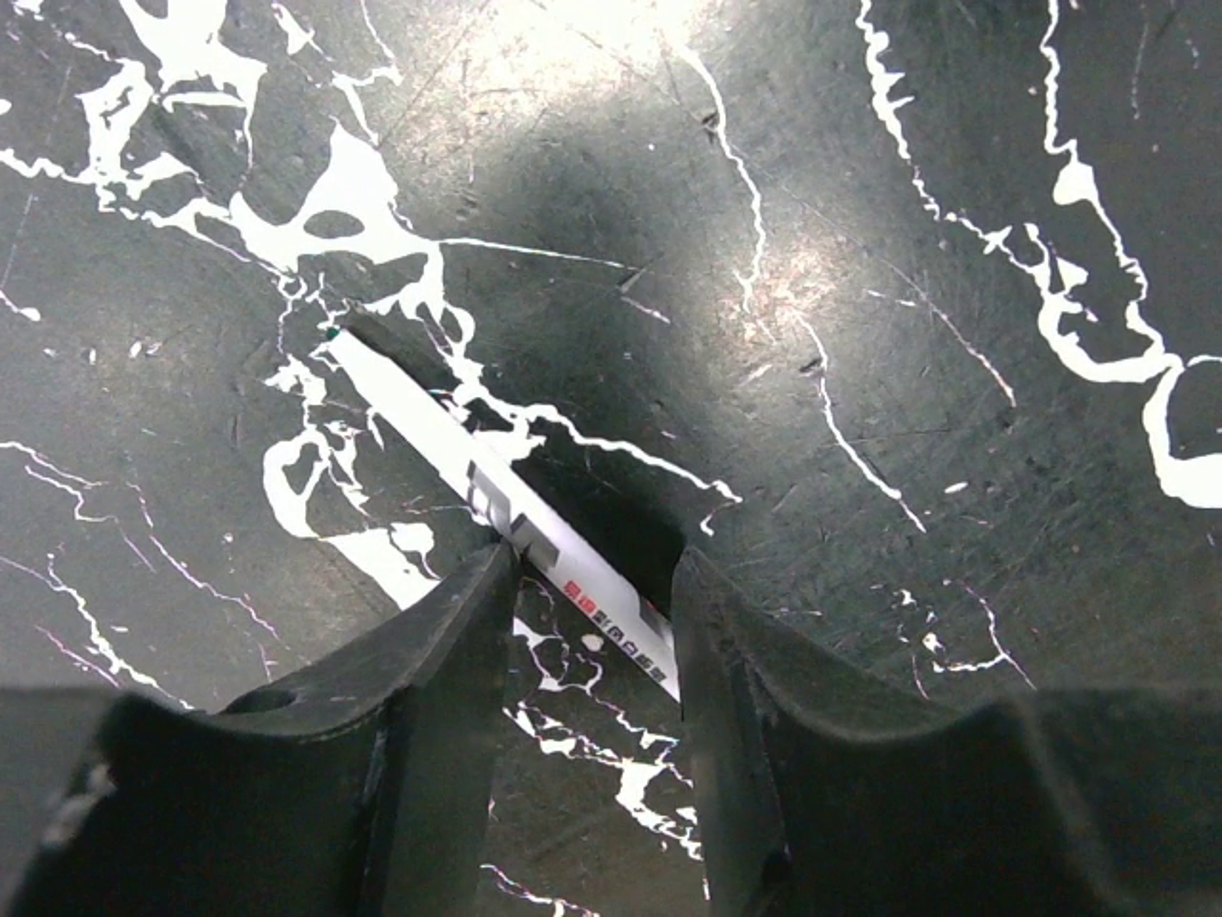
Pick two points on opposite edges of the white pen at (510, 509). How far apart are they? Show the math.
Physical size ≈ 1.0 cm
Edges: (495, 526), (531, 489)
Size in pixels = √((531 − 495)² + (526 − 489)²) = 52 px
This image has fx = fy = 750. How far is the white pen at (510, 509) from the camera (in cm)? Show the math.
Depth = focal length × physical size / size in pixels = 750 × 1.0 / 52 = 14.4 cm
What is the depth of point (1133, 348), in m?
0.14
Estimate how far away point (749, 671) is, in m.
0.08
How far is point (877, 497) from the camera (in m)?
0.15
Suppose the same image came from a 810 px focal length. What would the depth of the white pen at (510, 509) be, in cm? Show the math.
Depth = focal length × physical size / size in pixels = 810 × 1.0 / 52 = 15.6 cm
